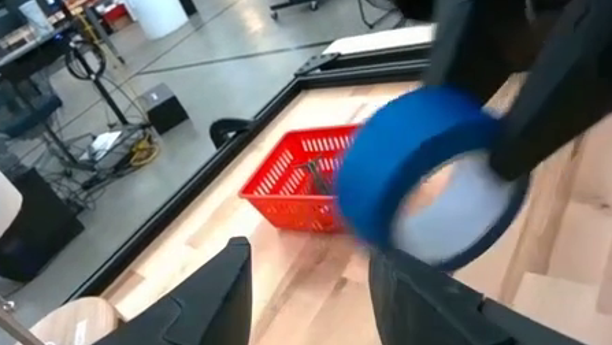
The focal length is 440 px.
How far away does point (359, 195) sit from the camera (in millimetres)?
131

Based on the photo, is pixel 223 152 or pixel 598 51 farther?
pixel 223 152

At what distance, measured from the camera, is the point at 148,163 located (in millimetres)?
2797

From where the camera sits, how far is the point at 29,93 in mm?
2679

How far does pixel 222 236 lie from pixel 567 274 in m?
0.325

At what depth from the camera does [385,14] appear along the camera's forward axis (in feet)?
10.976

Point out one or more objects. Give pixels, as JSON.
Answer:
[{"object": "roll", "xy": [427, 193]}]

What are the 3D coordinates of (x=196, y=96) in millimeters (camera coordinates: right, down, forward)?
(-867, -596, 3445)

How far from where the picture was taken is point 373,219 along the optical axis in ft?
0.416

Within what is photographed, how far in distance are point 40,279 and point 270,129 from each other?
2116mm

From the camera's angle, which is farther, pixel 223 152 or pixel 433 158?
pixel 223 152

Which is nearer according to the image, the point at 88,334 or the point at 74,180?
the point at 88,334

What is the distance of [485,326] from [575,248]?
29.9 cm

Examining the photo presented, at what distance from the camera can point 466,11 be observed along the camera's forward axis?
0.494ft

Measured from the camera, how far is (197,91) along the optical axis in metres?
3.549

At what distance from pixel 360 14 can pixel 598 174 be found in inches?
133.51

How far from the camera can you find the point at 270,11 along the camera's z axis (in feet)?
15.306

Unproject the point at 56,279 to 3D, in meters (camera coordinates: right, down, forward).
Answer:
(-1.262, 0.544, 2.128)
